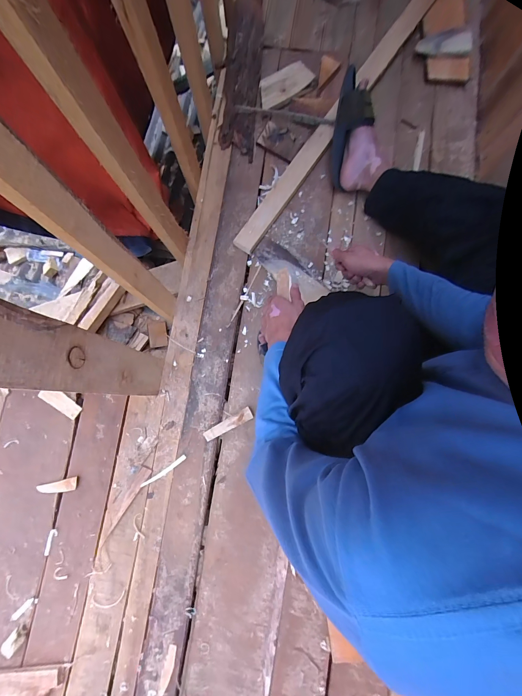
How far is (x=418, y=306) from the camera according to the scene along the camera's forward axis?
20.72 inches

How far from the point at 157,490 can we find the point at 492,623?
2.409ft

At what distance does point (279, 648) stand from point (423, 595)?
775 mm

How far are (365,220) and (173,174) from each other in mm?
1030

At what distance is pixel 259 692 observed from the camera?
650 millimetres

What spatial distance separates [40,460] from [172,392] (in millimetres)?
361

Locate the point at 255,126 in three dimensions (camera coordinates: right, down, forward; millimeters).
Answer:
(-15, -589, 807)

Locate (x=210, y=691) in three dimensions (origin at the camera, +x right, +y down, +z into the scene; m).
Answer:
(-0.109, 0.744, 0.656)

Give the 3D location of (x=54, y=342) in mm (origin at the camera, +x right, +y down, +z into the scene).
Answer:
(-259, -7, 381)

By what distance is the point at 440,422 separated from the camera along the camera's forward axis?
20.7 cm

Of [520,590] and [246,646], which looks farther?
[246,646]

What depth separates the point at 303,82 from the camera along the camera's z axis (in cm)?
80.2

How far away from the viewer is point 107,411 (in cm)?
74.5

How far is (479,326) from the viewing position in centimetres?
46.2

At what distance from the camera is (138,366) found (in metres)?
0.613

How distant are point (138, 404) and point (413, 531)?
2.364 feet

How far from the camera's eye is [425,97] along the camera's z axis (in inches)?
31.67

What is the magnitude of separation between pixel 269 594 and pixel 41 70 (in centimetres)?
95.9

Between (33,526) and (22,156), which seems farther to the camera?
(33,526)

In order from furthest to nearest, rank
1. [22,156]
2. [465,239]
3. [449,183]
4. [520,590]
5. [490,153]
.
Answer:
[490,153], [449,183], [465,239], [22,156], [520,590]

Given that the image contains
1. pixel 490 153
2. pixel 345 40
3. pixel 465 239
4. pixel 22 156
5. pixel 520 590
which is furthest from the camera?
pixel 345 40

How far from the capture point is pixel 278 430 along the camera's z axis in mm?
414

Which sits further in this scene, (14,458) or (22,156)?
(14,458)
